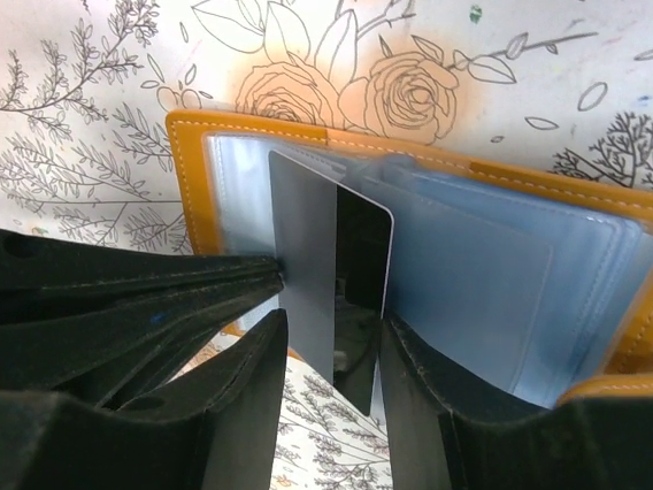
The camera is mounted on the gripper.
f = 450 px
Pick the farther one: the spot at (499, 154) or the spot at (95, 55).
The spot at (95, 55)
Pick the farther one: the spot at (360, 400) or the spot at (613, 208).
The spot at (360, 400)
Pick the farther one: the spot at (485, 269) or the spot at (189, 208).
The spot at (189, 208)
quick q: the spot at (481, 193) under 20 cm from the cam? True or false?
True
Determine the distance from the spot at (95, 55) to the spot at (613, 208). A rough figure will do.
About 17 cm
